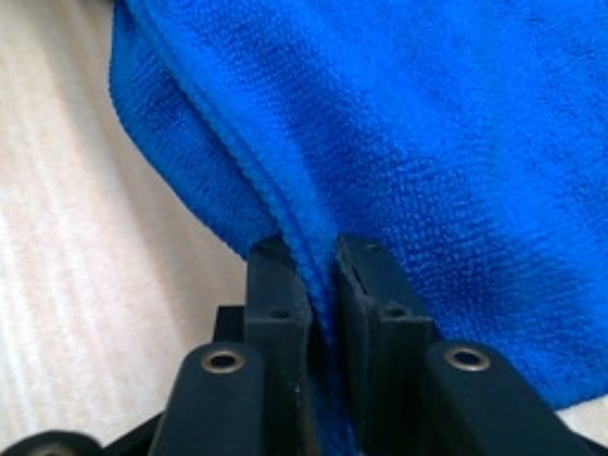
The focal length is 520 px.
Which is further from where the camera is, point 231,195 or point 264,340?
point 231,195

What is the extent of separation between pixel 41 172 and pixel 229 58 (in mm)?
54

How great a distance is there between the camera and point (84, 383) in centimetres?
10.1

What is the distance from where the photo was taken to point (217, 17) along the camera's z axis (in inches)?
4.46

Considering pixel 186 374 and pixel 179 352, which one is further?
pixel 179 352

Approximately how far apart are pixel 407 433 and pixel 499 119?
0.282ft

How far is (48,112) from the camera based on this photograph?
13.0 centimetres

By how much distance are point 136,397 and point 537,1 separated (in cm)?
16.2

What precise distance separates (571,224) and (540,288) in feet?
0.073

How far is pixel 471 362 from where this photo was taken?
0.235 ft

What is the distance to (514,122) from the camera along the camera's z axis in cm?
13.3

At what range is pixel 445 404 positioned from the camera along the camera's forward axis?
0.063 meters

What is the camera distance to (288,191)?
0.099 m

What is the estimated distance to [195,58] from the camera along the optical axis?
0.109 m

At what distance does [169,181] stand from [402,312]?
0.062 metres

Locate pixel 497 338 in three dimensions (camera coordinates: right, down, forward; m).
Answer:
(0.037, 0.021, 0.100)

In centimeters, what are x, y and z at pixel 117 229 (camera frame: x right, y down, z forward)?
(-4.3, 0.0, 11.7)

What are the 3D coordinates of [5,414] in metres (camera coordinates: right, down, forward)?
(-0.059, 0.037, 0.096)

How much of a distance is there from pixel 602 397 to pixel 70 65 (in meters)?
0.147

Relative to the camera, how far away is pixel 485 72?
0.141 m

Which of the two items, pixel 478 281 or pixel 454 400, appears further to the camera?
pixel 478 281
